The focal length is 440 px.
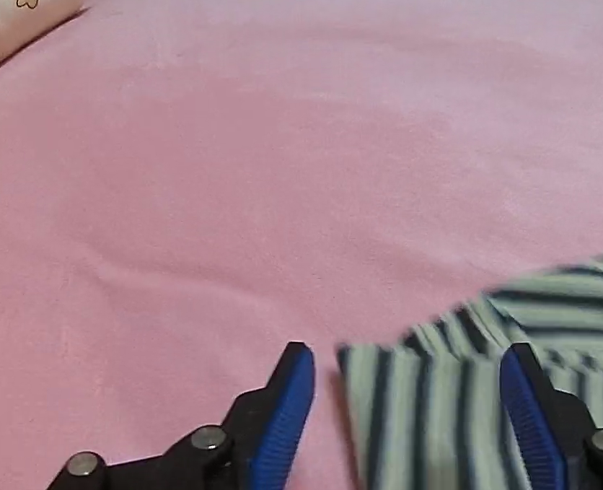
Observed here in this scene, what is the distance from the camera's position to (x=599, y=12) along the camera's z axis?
2.109 ft

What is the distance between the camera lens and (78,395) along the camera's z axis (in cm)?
20.2

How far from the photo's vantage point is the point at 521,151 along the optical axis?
1.027 ft

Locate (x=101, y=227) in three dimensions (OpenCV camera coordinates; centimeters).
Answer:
(-13.7, -1.1, 28.0)

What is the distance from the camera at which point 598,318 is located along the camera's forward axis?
0.636 feet

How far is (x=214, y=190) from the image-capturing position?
29.7cm

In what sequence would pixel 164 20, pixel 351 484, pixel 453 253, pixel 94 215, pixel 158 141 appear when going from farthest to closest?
pixel 164 20 > pixel 158 141 > pixel 94 215 > pixel 453 253 > pixel 351 484

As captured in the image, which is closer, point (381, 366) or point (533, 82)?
point (381, 366)

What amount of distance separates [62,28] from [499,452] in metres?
0.80

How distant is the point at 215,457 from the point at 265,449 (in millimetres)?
10

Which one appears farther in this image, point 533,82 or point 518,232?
point 533,82

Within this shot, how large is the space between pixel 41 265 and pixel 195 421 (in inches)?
6.12

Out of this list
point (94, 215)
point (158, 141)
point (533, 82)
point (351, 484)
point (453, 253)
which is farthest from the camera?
point (533, 82)

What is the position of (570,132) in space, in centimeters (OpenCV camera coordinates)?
(23.5, -10.3, 33.4)

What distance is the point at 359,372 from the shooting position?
0.632ft

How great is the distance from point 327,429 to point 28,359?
0.566 feet

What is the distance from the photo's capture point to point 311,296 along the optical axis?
0.772ft

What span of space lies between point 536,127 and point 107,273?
353mm

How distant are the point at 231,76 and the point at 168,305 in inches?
10.29

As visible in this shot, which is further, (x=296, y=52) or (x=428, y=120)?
(x=296, y=52)

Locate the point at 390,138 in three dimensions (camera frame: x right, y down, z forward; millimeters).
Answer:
(66, -81, 327)

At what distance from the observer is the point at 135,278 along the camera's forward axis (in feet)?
0.82

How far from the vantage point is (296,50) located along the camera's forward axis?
449mm
